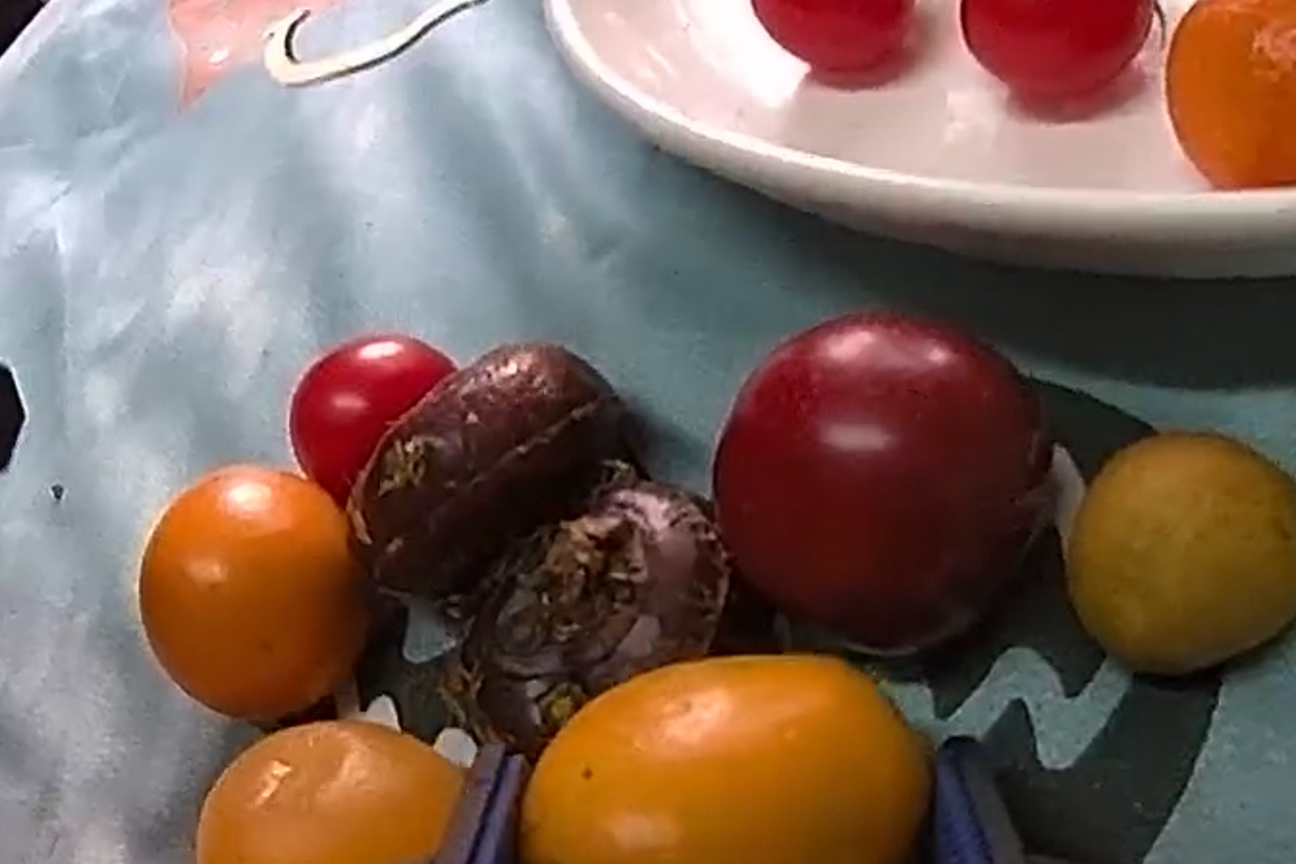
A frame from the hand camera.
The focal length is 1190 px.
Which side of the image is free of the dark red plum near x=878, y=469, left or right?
Left.
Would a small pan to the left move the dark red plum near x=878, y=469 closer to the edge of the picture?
Yes.
